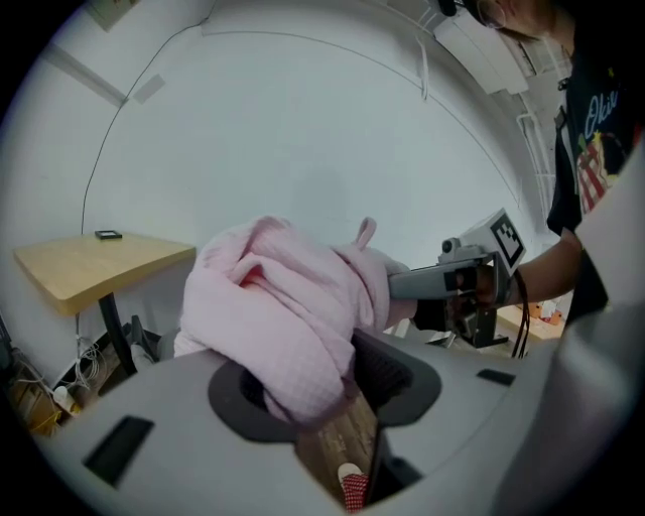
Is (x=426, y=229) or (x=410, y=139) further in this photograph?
(x=426, y=229)

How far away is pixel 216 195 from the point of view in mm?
558

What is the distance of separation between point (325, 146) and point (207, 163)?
53.5 cm

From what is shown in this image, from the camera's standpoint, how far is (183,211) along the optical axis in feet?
1.743

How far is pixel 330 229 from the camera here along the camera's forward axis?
712 mm

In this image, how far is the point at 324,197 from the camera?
0.668 meters

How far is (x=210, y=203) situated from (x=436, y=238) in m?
1.311

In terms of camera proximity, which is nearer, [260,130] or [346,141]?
[260,130]

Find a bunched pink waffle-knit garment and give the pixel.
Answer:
(287,311)

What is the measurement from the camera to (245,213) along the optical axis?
0.613 m

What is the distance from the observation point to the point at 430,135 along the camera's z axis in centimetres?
68.9

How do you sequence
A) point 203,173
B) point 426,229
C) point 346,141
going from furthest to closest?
1. point 426,229
2. point 346,141
3. point 203,173

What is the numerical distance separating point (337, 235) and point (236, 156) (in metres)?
0.586

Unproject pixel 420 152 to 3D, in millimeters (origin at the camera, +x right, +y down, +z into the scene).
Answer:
(581, -624, 707)

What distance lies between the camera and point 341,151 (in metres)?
0.627

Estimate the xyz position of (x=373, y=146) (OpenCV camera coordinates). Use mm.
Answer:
(253, -560, 647)

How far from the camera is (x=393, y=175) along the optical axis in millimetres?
710

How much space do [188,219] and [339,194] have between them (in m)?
0.707

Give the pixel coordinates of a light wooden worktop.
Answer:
(91,266)
